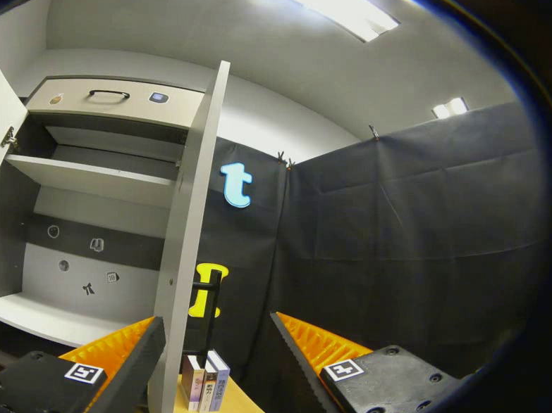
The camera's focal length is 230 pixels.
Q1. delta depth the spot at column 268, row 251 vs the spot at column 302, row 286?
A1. 235 mm

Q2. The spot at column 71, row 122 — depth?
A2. 379 mm

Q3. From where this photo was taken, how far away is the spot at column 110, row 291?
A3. 535 mm

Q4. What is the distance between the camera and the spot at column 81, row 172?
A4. 360 mm

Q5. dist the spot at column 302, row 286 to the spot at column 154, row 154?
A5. 940 mm

